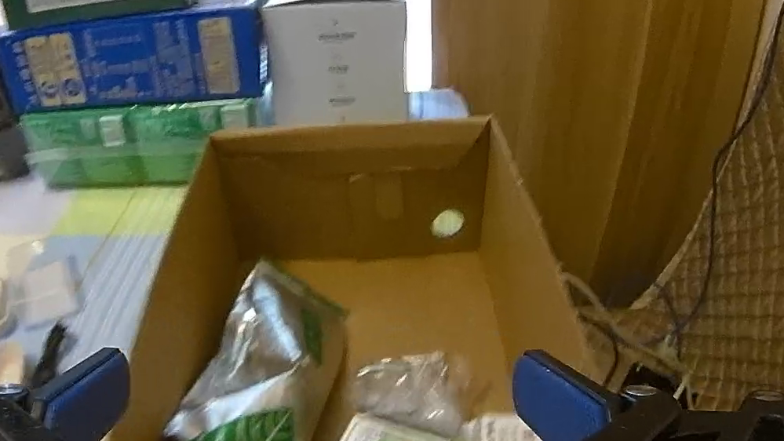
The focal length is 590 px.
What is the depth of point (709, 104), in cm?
70.1
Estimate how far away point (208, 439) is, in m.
0.281
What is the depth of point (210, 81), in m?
0.514
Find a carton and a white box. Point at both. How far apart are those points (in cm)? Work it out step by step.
Carton: pixel (412, 224), depth ~ 45.6 cm
White box: pixel (333, 23), depth ~ 49.0 cm
Difference across the image ~ 18.4 cm
Depth difference = 49.0 - 45.6 = 3.4 cm
Straight-line distance = sqrt(difference across the image**2 + depth difference**2) = sqrt(18.4**2 + 3.4**2) = 18.7 cm
